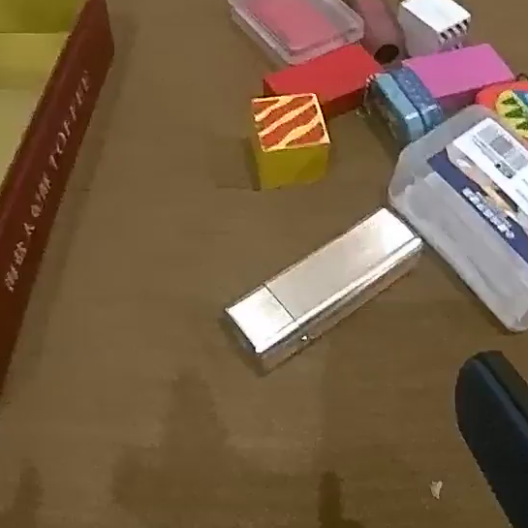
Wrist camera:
An instruction says 'move ___ from the red block seen at (323, 78) to reach the pink block seen at (458, 74)' in the camera's view. Which word would make it wrong, left or right?
Answer:
left
If I exchange the positions of the red block seen at (323, 78) and the pink block seen at (458, 74), which way does the pink block seen at (458, 74) travel in this photo, right or left?
Answer:
left
